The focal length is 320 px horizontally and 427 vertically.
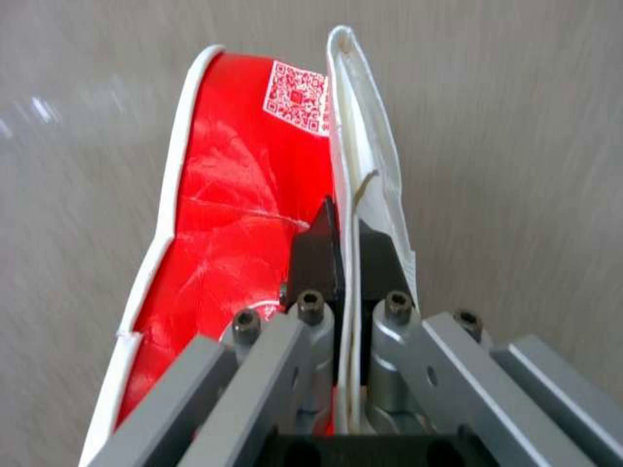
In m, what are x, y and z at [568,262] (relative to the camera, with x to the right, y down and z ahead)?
(0.128, 0.011, 0.156)

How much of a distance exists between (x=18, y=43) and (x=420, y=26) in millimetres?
396

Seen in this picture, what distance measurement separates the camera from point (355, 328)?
10.0cm

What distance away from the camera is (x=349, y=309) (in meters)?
0.100

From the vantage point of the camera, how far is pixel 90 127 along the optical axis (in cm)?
26.3

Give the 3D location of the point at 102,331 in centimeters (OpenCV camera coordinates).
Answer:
(-13.2, 4.7, 20.0)

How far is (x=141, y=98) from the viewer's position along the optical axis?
26.1cm

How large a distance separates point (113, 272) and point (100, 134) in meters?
0.101

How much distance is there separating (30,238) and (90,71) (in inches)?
4.92

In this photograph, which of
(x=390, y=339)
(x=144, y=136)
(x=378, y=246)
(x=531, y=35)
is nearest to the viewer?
(x=390, y=339)

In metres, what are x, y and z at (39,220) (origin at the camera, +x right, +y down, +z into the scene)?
(-0.210, -0.008, 0.243)

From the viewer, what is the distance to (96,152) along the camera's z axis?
25.2cm

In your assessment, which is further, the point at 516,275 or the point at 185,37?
the point at 185,37

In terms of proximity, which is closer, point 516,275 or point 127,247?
point 516,275

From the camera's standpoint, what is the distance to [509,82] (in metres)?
0.193

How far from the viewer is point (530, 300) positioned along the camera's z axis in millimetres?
154

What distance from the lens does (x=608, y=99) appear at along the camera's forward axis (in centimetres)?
17.6

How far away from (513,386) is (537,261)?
121mm

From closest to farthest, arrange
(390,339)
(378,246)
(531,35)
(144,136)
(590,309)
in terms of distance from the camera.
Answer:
(390,339), (378,246), (590,309), (531,35), (144,136)

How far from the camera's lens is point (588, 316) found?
14.7cm

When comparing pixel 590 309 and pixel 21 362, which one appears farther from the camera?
pixel 21 362

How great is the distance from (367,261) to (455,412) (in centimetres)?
5.0

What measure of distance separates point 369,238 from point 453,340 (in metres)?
0.053
